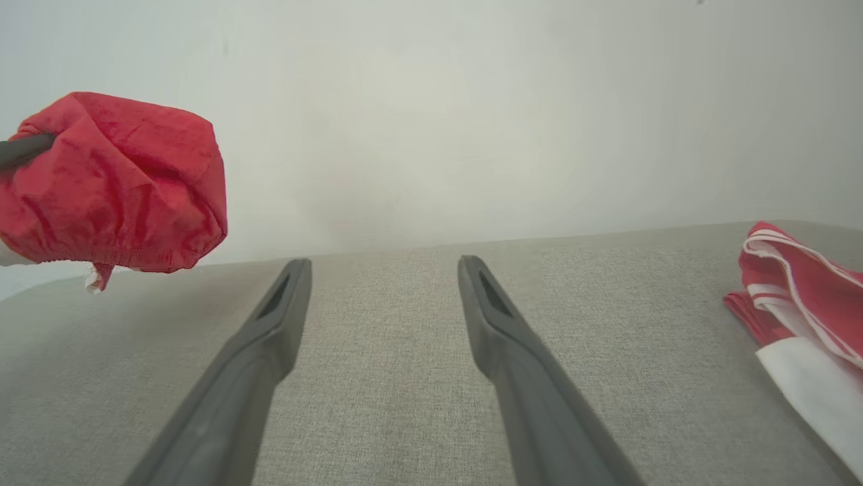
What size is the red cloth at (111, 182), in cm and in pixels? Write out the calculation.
Actual size ≈ 11.9 cm
Edges: (95, 266), (128, 100)
Size in pixels = √((128 − 95)² + (266 − 100)²) = 169 px
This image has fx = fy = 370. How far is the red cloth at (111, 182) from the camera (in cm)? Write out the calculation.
Depth = focal length × actual size / size in pixels = 370 × 11.9 / 169 = 26.1 cm
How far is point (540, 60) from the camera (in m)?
0.439
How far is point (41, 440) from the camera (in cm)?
22.4
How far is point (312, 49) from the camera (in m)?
0.476
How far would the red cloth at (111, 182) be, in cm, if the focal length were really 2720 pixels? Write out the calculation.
Depth = focal length × actual size / size in pixels = 2720 × 11.9 / 169 = 191.5 cm
